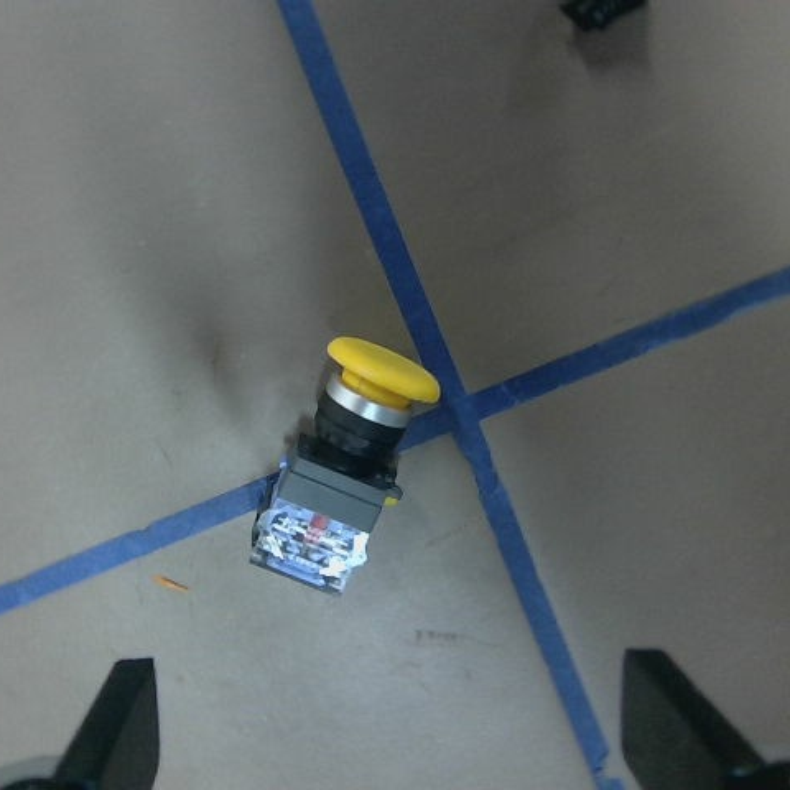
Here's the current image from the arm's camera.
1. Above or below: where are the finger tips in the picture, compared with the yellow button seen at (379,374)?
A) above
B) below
B)
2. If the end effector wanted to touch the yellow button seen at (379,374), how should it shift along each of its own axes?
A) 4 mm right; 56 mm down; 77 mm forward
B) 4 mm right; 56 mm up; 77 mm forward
B)
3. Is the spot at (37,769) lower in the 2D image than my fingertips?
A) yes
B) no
A)
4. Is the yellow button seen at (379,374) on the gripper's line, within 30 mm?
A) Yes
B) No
B)
